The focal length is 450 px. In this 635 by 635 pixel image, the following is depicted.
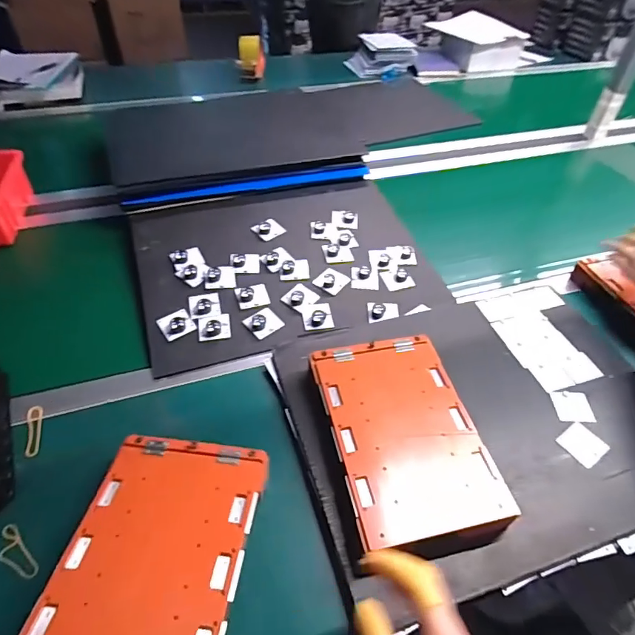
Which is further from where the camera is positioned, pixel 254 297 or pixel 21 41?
pixel 21 41

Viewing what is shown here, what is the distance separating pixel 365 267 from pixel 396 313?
0.331 ft

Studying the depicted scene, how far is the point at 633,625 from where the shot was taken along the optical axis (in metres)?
0.597

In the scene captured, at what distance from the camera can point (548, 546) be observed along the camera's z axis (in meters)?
0.472

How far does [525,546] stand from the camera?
0.472 meters

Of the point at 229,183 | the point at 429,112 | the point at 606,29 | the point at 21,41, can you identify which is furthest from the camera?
the point at 21,41

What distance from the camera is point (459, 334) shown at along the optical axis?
2.211 ft

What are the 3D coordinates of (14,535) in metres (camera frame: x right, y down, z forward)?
(-0.321, 0.231, 0.473)

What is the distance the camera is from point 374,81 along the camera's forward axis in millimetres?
1330

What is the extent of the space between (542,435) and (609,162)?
2.956 ft

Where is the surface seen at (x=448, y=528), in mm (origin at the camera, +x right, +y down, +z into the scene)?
(131, 211, 447)

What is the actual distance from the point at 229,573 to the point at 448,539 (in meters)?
0.215

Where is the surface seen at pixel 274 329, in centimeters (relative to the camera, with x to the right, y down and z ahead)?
(-6.6, 1.9, 68.1)

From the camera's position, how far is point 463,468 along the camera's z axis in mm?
485

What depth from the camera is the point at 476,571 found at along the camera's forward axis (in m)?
0.455

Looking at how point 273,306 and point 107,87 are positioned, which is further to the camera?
point 107,87

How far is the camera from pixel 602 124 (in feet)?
3.695

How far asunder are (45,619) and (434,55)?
172.2 centimetres

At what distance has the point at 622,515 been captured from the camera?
50.2 centimetres

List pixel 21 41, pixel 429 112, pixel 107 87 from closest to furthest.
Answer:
pixel 429 112
pixel 107 87
pixel 21 41

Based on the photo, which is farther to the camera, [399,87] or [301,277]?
[399,87]

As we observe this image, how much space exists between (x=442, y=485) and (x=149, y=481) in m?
0.311

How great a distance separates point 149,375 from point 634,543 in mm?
616
